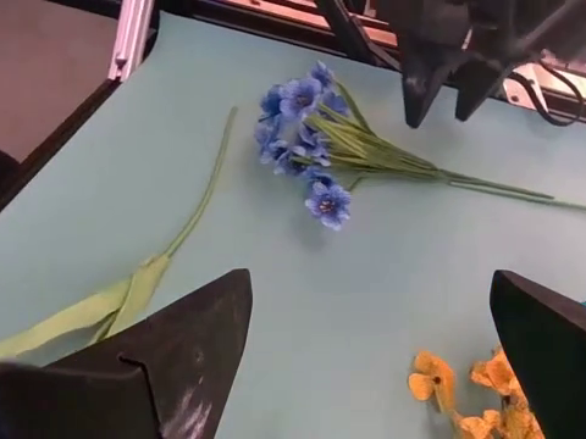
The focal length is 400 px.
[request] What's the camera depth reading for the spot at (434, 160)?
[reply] 374 mm
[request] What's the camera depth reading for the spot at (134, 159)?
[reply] 336 mm
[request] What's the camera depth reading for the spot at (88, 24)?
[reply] 452 mm
